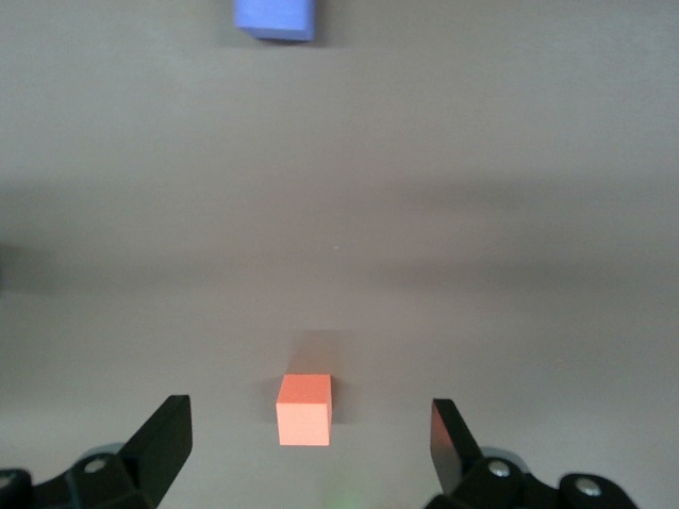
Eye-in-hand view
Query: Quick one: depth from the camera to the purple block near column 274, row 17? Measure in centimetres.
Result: 35.2 cm.
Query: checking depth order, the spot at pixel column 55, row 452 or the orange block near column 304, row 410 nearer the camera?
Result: The orange block near column 304, row 410.
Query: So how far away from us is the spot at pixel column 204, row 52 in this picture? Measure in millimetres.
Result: 409 mm.
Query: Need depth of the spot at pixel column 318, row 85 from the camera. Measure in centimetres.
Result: 41.6 cm.
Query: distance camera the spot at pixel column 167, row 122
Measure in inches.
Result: 17.0 in.
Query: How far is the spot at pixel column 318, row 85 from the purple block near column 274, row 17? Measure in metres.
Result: 0.080 m.
